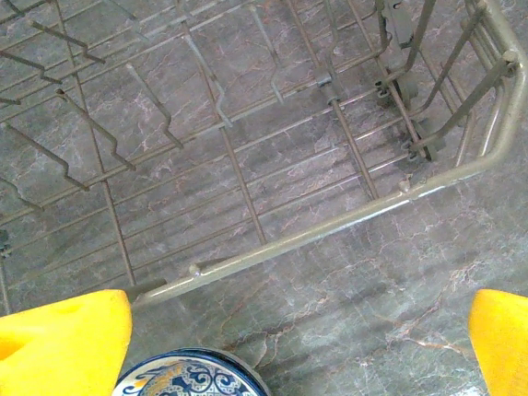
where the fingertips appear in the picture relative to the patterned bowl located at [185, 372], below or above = above
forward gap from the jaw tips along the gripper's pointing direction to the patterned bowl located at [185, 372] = 10.0 cm
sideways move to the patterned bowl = 8.2 cm to the left
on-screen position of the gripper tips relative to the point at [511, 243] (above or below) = below
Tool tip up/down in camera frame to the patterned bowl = down
